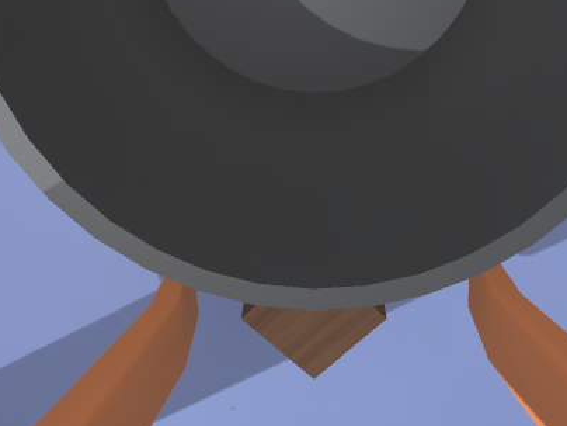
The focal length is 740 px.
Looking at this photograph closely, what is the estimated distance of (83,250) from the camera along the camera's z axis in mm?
194

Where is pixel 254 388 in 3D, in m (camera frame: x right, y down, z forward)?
(-0.008, 0.048, 0.210)

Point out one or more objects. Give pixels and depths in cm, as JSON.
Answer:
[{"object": "mug", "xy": [310, 31], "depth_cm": 16.4}]

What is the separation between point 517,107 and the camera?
0.351 ft

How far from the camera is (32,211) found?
0.190 m

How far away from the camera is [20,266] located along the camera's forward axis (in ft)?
0.645

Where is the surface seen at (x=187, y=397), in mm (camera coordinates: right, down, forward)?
(-27, 51, 212)

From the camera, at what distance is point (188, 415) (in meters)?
0.215

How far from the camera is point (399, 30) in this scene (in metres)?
0.163

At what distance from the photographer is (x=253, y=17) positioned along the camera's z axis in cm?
16.3

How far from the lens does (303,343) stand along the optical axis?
175mm
